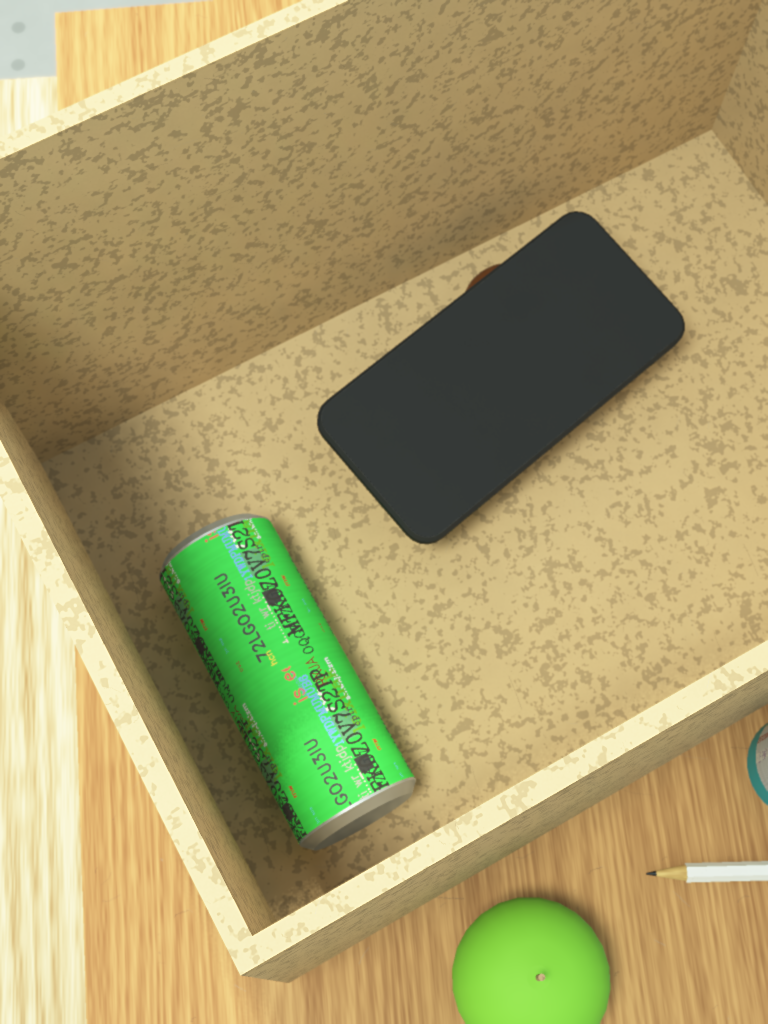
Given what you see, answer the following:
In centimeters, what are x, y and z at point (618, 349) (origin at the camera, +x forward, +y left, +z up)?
(61.1, -10.2, 7.1)

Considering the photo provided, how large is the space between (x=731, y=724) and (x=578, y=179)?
265mm

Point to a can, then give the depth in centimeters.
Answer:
(285, 680), 55.4 centimeters

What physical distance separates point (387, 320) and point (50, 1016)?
0.34 m

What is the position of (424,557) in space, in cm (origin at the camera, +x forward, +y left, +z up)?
(62.6, -1.8, -2.0)

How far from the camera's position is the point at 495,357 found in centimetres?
60.6

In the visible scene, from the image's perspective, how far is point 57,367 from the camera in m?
0.57

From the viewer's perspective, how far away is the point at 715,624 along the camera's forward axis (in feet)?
2.02

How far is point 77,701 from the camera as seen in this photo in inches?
23.90

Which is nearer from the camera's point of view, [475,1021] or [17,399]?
[475,1021]

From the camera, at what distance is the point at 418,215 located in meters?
0.62

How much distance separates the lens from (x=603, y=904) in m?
0.58

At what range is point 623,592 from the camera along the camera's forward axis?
62.2 cm

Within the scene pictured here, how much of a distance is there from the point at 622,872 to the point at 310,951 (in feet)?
0.63

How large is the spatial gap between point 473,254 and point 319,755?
26.4 centimetres

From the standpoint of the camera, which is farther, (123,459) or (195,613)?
(123,459)

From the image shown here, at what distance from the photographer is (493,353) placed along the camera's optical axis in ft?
1.99

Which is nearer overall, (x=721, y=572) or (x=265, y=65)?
(x=265, y=65)
